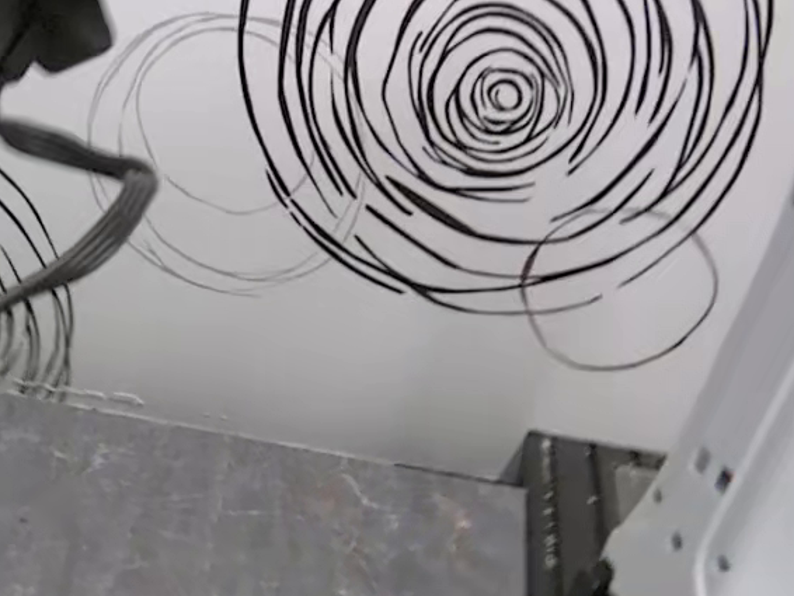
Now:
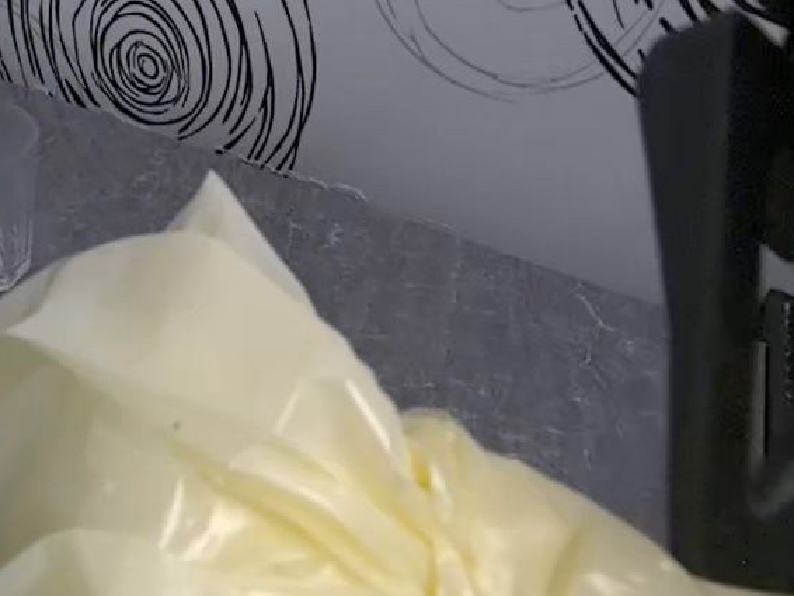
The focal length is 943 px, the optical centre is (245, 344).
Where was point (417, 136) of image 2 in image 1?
[176, 340]
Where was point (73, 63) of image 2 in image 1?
out of view
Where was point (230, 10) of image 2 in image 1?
out of view
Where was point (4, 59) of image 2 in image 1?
out of view
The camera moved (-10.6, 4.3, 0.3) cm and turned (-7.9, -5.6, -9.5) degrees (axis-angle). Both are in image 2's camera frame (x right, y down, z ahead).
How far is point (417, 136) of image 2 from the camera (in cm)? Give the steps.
In image 1: (176, 340)
Lens distortion: small, but non-square pixels can throw off triangulation
Depth by eye ≈ 73.2 cm
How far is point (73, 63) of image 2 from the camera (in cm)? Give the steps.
In image 1: out of view, so can't triangulate
Depth by eye ≈ 83.6 cm
